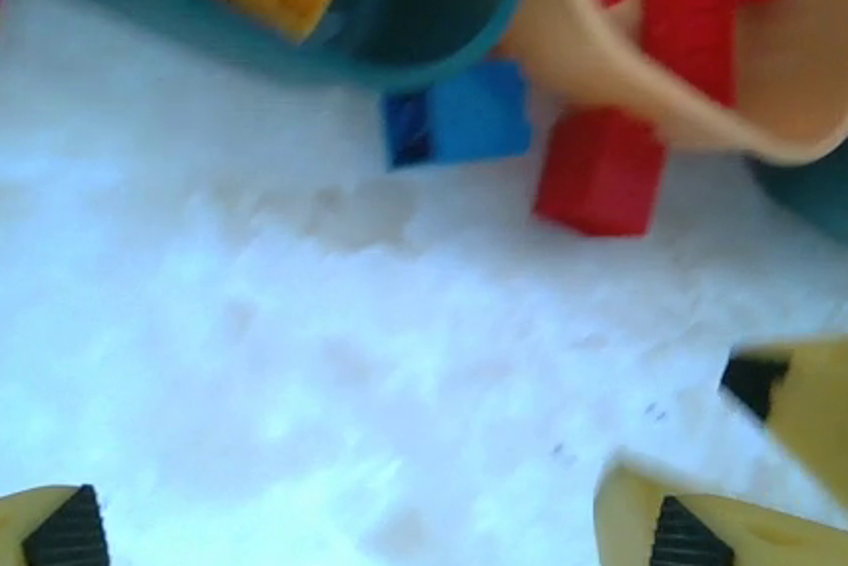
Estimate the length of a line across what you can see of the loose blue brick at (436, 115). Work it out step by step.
True size: about 5.1 cm
Edge pixels: (382, 123), (528, 104)
Size in pixels = sqrt((528 - 382)^2 + (123 - 104)^2) = 147 px
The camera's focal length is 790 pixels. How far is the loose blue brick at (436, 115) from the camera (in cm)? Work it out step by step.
Distance = focal length * true size / size in pixels = 790 * 5.1 / 147 = 27.4 cm
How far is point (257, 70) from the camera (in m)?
0.244
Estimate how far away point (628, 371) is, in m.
0.333
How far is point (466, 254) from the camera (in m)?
0.295
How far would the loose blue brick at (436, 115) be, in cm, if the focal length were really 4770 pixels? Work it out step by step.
Distance = focal length * true size / size in pixels = 4770 * 5.1 / 147 = 165.5 cm
